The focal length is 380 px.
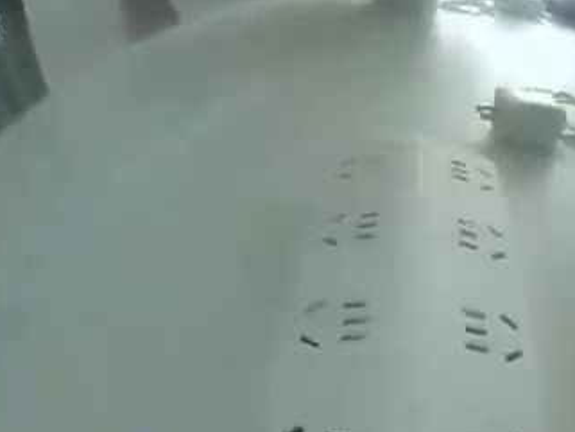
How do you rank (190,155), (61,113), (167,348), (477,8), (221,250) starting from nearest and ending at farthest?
(167,348) → (221,250) → (190,155) → (61,113) → (477,8)

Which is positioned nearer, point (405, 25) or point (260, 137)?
point (260, 137)

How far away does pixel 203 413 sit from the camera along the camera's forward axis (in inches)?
5.04

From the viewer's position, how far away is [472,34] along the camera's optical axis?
463 mm

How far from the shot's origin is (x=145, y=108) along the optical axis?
0.36 metres

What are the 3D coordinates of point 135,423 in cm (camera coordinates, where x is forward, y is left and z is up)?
(12.8, 6.6, -7.8)

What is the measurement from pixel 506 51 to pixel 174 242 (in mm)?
457

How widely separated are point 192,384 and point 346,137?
0.18 metres

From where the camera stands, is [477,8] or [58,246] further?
[477,8]

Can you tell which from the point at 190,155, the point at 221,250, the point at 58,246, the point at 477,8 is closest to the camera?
the point at 221,250

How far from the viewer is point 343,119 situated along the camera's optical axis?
272mm

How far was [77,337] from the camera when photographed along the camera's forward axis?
16.5 centimetres

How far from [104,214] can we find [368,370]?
0.682ft

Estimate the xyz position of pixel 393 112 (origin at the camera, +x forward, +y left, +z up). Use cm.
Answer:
(27.3, -7.6, 8.1)

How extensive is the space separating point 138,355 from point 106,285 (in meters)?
0.05

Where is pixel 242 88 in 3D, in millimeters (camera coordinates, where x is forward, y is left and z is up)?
(344, 45, 120)

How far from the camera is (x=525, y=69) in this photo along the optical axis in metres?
0.35

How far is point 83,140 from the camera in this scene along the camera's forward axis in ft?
1.12

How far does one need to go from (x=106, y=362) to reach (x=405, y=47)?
0.42m

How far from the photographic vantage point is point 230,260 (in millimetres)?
183

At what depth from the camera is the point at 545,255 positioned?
0.16 m

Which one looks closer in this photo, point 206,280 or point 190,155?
point 206,280

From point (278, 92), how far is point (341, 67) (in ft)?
0.26
